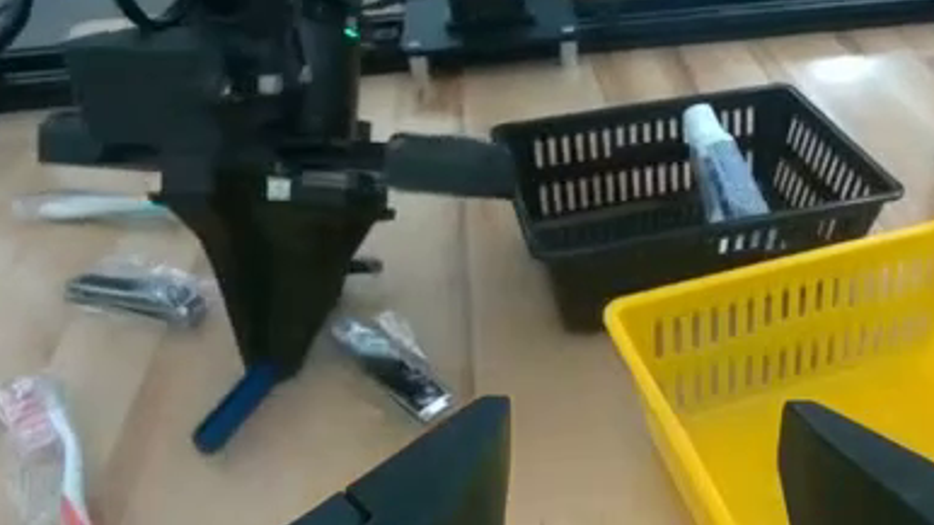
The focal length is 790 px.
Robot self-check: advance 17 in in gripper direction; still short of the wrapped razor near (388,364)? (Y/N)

N

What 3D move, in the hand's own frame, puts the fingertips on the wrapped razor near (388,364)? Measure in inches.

3.6 to the left, 3.2 down, 7.5 forward

